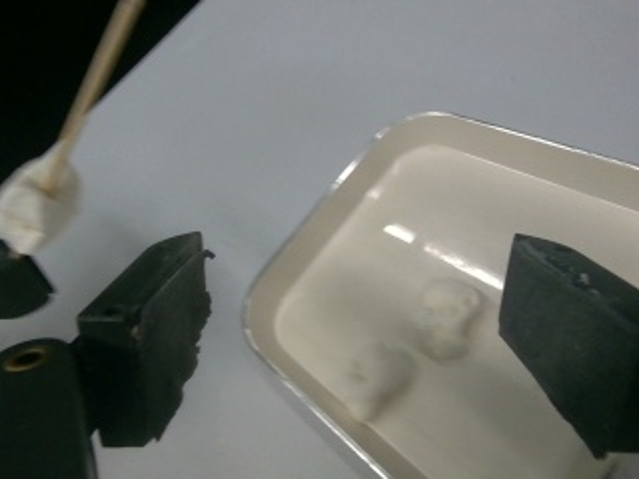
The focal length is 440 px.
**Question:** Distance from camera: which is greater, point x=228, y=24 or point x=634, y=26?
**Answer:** point x=228, y=24

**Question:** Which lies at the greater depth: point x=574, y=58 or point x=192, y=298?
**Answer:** point x=574, y=58

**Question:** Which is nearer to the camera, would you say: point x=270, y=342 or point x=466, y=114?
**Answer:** point x=270, y=342

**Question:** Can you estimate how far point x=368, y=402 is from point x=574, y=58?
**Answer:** about 209mm

